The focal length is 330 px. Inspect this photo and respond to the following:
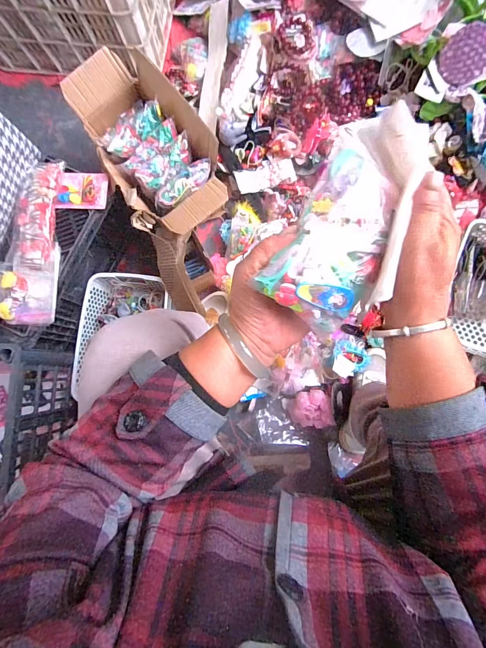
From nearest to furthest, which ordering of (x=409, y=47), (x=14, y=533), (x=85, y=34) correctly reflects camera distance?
(x=14, y=533)
(x=409, y=47)
(x=85, y=34)

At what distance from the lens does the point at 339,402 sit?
0.77 metres

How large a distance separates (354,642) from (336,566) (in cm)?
4.1

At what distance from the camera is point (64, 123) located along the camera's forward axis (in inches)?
37.48

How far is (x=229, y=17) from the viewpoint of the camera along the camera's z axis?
84.5 cm

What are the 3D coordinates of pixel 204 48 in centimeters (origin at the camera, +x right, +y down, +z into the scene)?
(-10.3, -73.4, 88.3)

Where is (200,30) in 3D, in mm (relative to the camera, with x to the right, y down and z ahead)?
(-120, -830, 934)

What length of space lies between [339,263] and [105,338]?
25.0 cm

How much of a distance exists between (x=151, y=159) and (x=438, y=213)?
598 mm

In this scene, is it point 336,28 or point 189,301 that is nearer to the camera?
point 189,301

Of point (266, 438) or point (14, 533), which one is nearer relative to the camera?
point (14, 533)

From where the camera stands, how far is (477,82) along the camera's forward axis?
0.71 metres

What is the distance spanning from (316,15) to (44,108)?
2.594 ft

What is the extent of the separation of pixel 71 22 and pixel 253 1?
444mm

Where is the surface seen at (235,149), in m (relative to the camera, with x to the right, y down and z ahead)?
(-0.019, -0.447, 0.846)

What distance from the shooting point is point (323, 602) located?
21.2 cm

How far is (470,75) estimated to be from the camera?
0.71 m

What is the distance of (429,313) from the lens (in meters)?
0.26

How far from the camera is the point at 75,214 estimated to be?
692mm

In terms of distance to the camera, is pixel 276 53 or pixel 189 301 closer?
pixel 189 301

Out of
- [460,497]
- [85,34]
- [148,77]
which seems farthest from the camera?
[85,34]

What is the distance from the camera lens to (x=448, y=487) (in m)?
0.27

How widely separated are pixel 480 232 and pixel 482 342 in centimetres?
26.5
